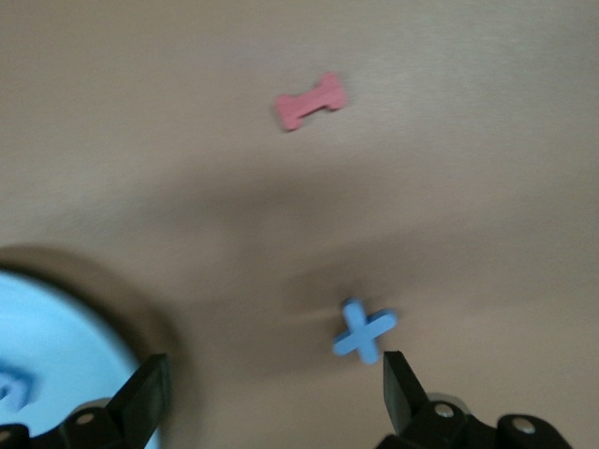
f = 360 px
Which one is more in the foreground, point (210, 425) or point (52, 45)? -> point (52, 45)
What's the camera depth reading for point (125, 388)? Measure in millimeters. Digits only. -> 119
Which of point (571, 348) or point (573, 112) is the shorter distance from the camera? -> point (573, 112)
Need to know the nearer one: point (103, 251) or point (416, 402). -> point (416, 402)
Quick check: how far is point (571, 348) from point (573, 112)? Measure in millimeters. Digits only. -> 129
